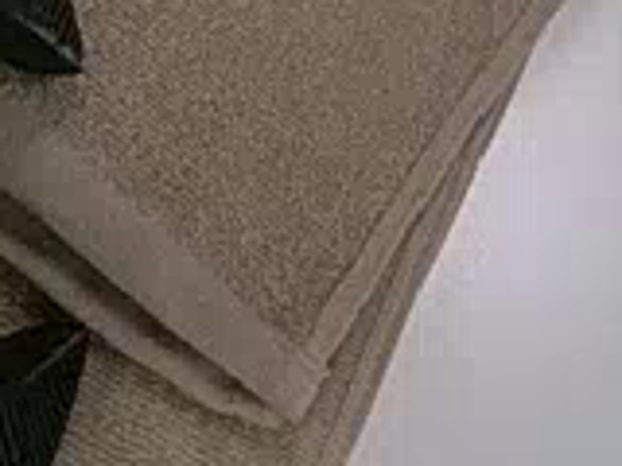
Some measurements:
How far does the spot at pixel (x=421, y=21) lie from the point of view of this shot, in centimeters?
25.2 centimeters
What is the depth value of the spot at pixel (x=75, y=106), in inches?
7.8 inches
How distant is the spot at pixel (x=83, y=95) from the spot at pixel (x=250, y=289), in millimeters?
61 millimeters
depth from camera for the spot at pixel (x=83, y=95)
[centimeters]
20.0 centimeters
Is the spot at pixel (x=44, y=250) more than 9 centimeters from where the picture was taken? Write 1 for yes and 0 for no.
1
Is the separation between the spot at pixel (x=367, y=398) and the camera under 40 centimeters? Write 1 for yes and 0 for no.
1
